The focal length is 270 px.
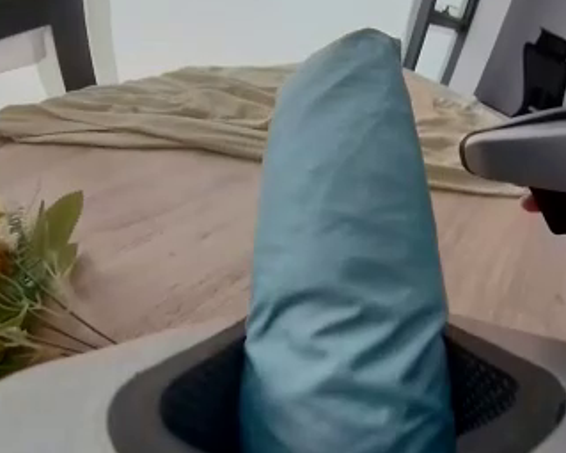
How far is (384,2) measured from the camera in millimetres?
993

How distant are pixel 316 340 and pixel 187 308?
0.392 ft

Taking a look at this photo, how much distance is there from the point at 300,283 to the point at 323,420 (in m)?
0.04

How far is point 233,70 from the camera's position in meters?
0.46

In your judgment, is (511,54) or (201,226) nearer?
(201,226)

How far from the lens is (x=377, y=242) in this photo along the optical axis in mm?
91

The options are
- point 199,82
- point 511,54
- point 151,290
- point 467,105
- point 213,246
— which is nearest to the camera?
point 151,290

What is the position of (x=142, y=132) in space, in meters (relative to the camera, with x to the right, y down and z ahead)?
(-0.166, -0.103, 0.292)

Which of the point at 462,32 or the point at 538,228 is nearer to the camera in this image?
the point at 538,228

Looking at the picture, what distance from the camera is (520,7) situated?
47.54 inches

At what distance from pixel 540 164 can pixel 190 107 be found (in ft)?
1.14

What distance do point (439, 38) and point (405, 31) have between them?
2.033ft

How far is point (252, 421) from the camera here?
3.49 inches

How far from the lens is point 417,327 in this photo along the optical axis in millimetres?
84

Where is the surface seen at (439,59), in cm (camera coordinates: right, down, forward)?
(131.2, -143.2, 176.5)

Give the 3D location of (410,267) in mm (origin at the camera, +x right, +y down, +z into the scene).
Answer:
(46, 16, 90)

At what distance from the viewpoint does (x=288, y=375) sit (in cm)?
8.5

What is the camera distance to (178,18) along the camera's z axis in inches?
24.11

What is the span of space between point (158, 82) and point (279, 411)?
0.47 m

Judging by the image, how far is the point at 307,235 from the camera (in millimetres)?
96

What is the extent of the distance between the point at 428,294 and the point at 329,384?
0.05m

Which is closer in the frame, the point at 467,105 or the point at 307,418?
the point at 307,418

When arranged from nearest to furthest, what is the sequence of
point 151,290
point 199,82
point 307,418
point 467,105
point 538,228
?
point 307,418 → point 151,290 → point 538,228 → point 199,82 → point 467,105
